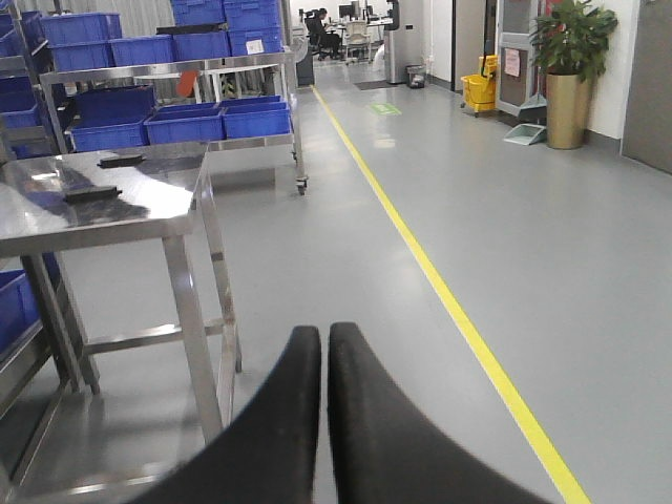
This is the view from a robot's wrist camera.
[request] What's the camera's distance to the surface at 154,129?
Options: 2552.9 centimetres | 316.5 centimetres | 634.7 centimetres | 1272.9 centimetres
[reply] 316.5 centimetres
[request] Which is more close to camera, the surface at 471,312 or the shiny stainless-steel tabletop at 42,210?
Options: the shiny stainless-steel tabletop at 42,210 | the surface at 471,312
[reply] the shiny stainless-steel tabletop at 42,210
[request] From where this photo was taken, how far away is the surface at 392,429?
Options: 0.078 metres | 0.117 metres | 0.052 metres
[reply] 0.078 metres
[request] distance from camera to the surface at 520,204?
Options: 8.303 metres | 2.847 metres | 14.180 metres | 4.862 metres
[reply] 2.847 metres
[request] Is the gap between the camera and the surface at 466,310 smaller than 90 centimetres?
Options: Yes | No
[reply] No
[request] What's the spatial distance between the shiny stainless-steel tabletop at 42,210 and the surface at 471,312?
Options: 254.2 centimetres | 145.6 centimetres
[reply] 145.6 centimetres
